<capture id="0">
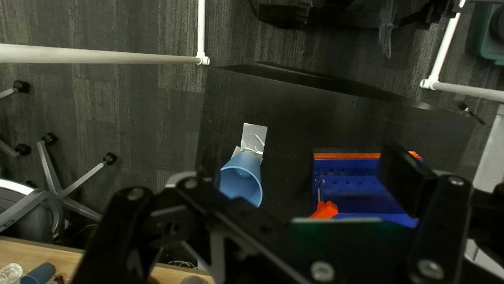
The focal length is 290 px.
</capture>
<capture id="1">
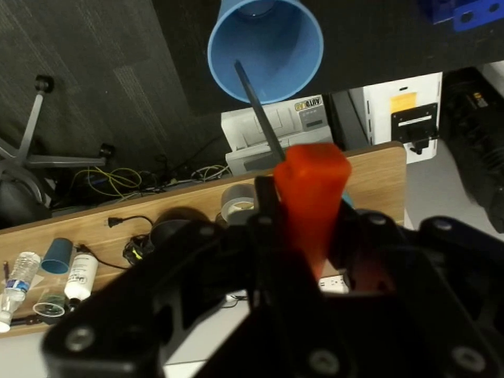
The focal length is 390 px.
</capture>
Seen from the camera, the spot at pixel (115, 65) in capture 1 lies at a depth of 1.34m.
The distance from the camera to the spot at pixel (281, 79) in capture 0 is 0.64m.
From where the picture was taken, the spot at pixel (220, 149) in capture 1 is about 1.59m away.
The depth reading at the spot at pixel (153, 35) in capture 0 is 1.56m.
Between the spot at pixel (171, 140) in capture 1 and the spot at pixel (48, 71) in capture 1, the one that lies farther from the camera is the spot at pixel (171, 140) in capture 1.
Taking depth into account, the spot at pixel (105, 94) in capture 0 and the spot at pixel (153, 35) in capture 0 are 0.48m apart.
